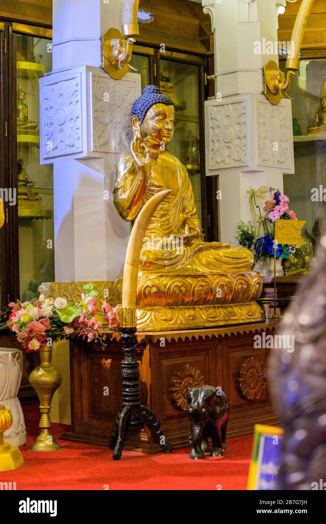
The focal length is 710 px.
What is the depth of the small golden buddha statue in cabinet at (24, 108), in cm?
538.7
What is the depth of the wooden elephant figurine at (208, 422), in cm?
335.4
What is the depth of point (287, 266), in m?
5.443
